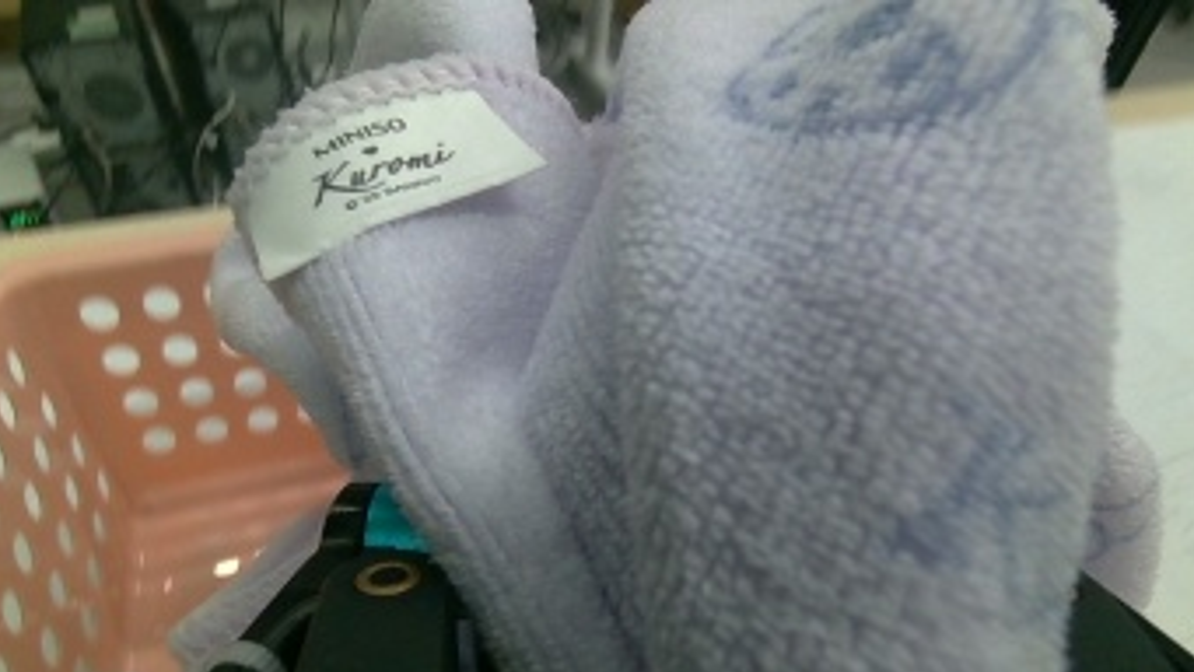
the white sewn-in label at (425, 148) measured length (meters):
0.03
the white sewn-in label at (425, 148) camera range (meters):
0.09
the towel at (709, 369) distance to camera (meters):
0.06
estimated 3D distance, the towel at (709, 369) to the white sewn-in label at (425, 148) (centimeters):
5
